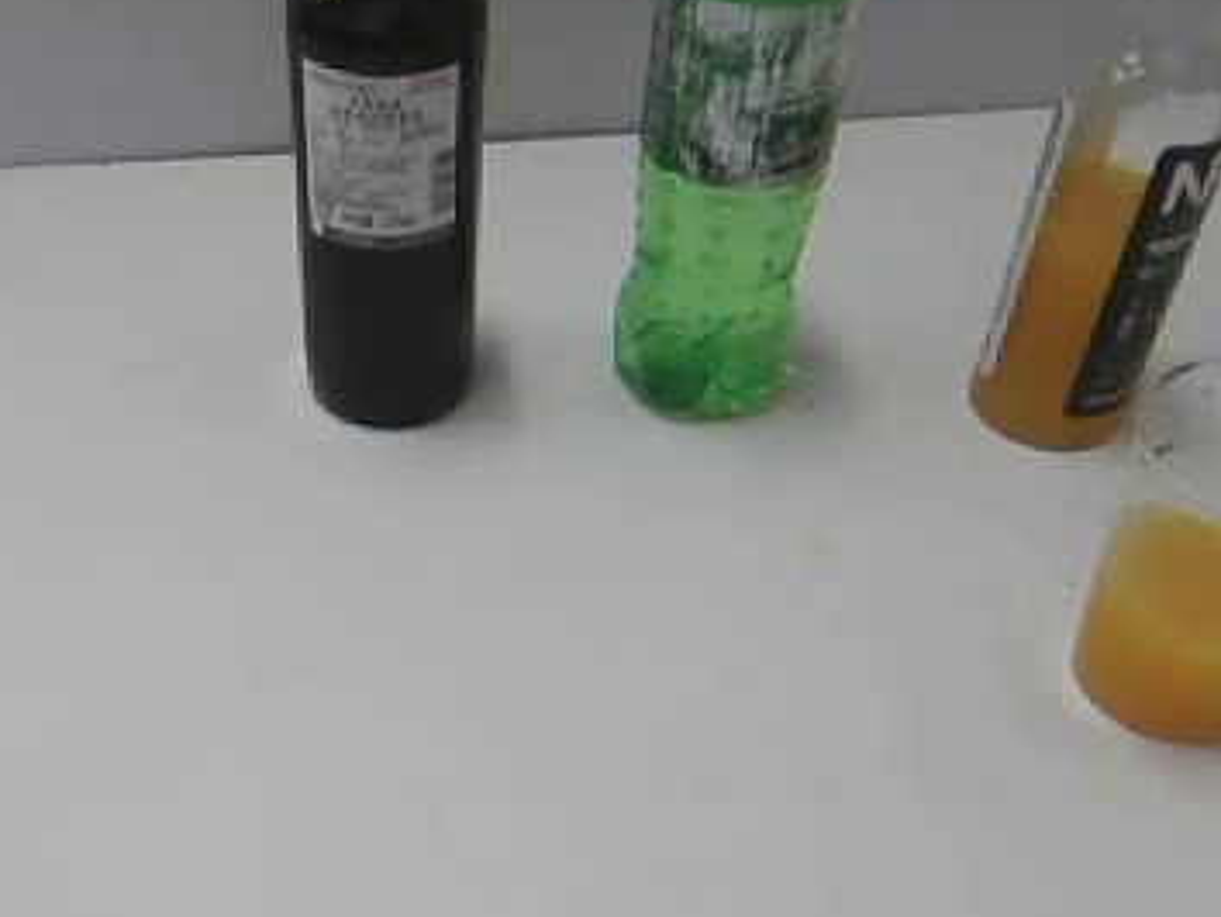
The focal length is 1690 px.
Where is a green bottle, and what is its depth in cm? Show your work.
Location: (736, 163)
Endpoints: (640, 153), (822, 176)
Apparent size = √((822 − 640)² + (176 − 153)²) = 183 px
Physical size ≈ 5.6 cm
Depth = focal length × physical size ÷ apparent size = 1690 × 5.6 ÷ 183 = 51.7 cm
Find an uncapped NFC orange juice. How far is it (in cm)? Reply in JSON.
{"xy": [1115, 212], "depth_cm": 51.4}
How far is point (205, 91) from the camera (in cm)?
68.3
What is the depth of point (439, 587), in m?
0.531
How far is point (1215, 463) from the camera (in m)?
0.489
